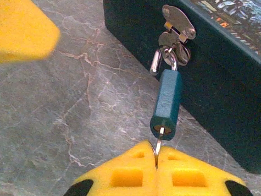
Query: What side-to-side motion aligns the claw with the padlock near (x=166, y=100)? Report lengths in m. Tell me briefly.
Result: Something like 0.003 m right.
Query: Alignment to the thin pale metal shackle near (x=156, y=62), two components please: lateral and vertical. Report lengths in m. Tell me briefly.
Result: Just 0.002 m left and 0.032 m up.
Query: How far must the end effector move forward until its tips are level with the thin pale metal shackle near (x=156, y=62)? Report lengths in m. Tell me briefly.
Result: About 0.030 m.
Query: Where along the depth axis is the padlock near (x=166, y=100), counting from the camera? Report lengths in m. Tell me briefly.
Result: That's 0.088 m.
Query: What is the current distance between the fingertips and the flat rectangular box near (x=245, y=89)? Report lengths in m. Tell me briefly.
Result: It measures 0.048 m.
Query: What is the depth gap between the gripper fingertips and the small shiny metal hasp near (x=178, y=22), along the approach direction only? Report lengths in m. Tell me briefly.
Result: That'd be 0.033 m.
